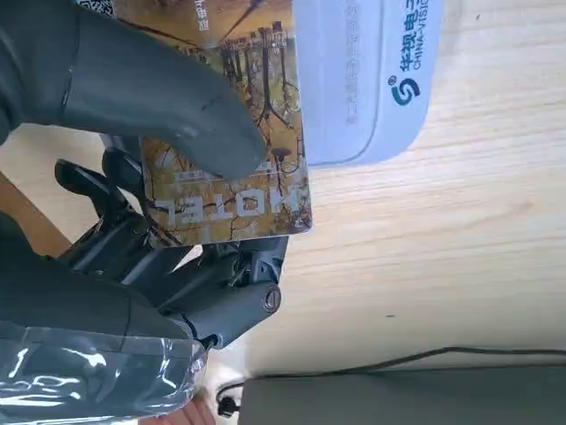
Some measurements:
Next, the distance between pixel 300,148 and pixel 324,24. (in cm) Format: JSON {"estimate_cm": 5.0}
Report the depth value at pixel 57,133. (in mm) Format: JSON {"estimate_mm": 190}
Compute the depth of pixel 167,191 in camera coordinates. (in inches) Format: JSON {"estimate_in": 4.8}
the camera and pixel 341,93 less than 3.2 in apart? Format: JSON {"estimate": false}
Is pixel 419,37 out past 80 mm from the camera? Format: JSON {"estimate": true}
